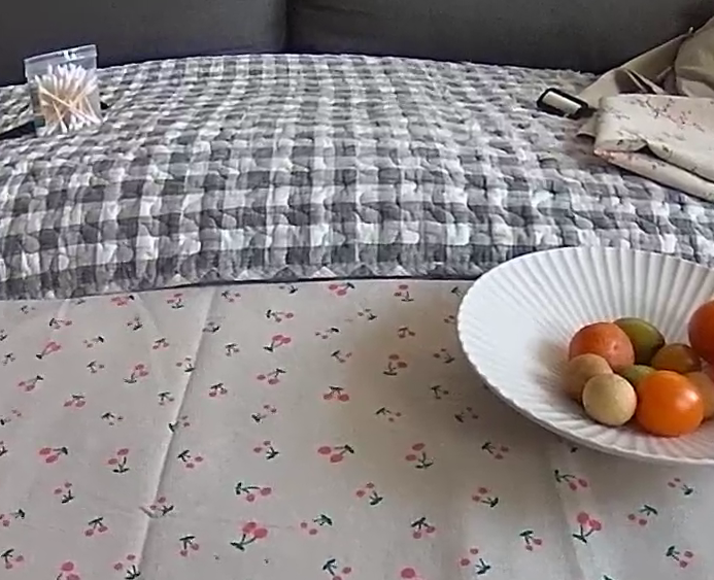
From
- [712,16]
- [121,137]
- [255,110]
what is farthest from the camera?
[712,16]

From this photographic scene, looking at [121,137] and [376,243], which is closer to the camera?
[376,243]

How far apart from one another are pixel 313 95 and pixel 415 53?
0.246 meters

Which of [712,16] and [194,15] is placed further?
[194,15]

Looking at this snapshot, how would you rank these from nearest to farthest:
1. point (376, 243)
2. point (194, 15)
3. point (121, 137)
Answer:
point (376, 243), point (121, 137), point (194, 15)

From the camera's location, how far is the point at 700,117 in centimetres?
69.2

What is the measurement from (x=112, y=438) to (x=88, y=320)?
0.442ft

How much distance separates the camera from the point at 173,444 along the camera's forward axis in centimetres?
38.9

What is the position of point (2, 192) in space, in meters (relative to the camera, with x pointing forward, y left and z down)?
(0.564, 0.281, -0.088)

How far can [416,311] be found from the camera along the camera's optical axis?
0.491 m

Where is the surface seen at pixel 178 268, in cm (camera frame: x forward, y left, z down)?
(52.7, 12.4, -1.8)

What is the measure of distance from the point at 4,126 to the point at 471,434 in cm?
70.0

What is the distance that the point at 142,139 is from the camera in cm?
62.0

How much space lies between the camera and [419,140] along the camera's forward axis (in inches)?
23.91

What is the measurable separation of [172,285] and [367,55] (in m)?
0.560

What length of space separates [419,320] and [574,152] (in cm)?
23.1

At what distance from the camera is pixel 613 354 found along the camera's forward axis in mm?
396

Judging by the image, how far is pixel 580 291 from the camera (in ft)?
1.523

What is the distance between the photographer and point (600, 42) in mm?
918

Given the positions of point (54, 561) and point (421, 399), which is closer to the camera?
point (54, 561)

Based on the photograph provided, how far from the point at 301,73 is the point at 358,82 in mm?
82

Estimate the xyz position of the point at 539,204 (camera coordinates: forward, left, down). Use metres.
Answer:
(0.545, -0.130, -0.064)

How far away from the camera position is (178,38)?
3.207 ft
